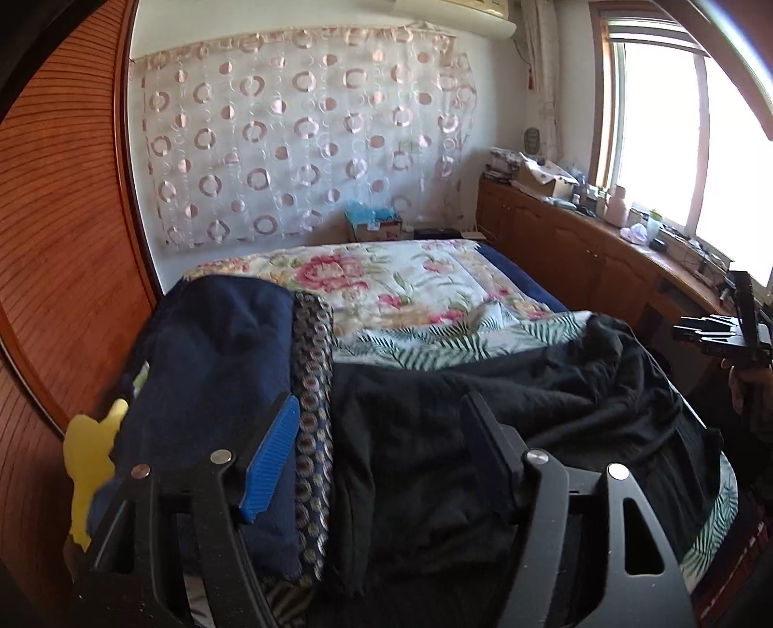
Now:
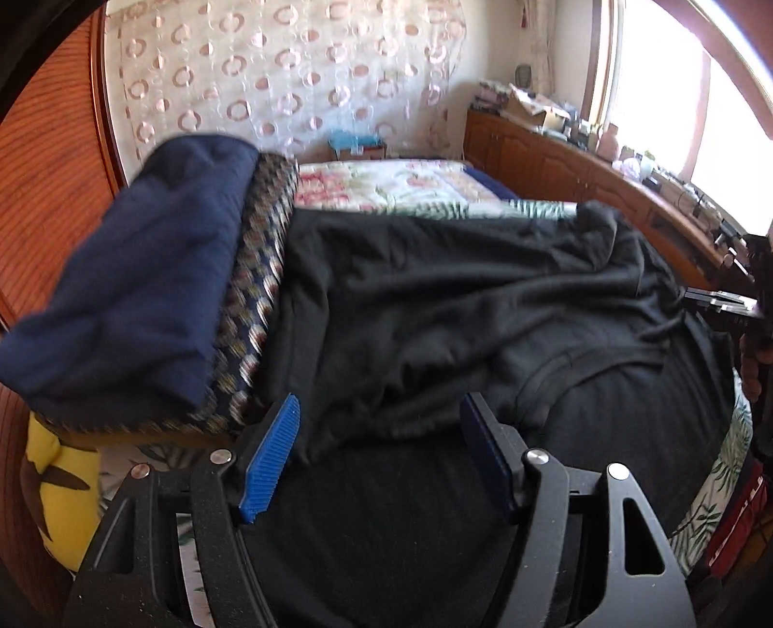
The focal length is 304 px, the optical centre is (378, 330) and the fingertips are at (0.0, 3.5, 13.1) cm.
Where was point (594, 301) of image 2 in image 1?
[592, 437]
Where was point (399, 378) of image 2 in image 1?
[427, 538]
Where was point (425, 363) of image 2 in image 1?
[446, 526]
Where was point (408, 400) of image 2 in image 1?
[432, 548]
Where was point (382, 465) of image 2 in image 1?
[414, 595]
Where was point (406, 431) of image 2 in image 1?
[430, 569]
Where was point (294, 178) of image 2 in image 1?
[328, 324]
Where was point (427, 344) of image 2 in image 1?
[448, 511]
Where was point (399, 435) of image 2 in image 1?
[425, 572]
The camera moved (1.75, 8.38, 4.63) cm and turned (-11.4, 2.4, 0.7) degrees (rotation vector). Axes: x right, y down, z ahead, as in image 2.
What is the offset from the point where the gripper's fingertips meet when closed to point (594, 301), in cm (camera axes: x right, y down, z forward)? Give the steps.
In image 1: (592, 437)
Lens distortion: too large to triangulate
Depth ≈ 22.3 cm
Right of the camera ≈ 19.5 cm
Down from the camera ≈ -2.6 cm
From the fingertips = (right, down, depth) - fingertips = (19.5, -2.6, 22.3) - (0.0, 3.5, 13.1) = (19.5, -6.1, 9.2) cm
If I closed now, would that point be between the fingertips? no
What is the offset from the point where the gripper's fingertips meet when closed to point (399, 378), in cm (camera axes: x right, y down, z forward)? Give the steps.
In image 1: (427, 538)
Lens distortion: too large to triangulate
Depth ≈ 16.2 cm
Right of the camera = (x - centre x) × depth / focal length = (399 - 378) × 16.2 / 304 = 1.1 cm
Down from the camera = (y - centre y) × depth / focal length = (378 - 330) × 16.2 / 304 = 2.6 cm
From the fingertips = (right, down, depth) - fingertips = (1.1, 2.6, 16.2) - (0.0, 3.5, 13.1) = (1.1, -0.9, 3.1) cm
If I closed now, would that point be between the fingertips? no
